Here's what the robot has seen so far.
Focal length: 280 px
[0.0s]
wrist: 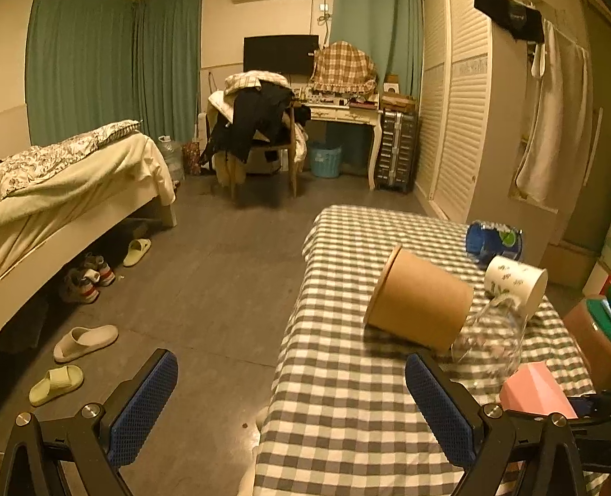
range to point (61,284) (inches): 35.7
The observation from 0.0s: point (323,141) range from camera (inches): 101.7
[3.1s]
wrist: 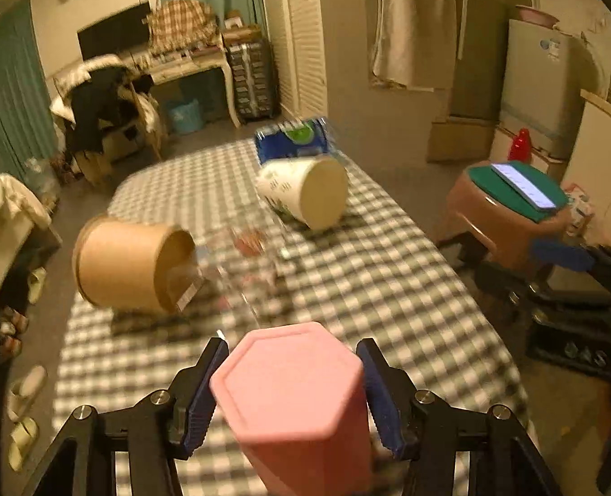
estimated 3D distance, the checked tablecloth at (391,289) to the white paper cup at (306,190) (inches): 4.4
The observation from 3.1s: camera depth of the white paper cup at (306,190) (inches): 9.6
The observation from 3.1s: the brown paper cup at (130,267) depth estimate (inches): 6.8
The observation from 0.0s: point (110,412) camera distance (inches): 2.2
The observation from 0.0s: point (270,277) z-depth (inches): 47.3
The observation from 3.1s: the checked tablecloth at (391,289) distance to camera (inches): 8.7
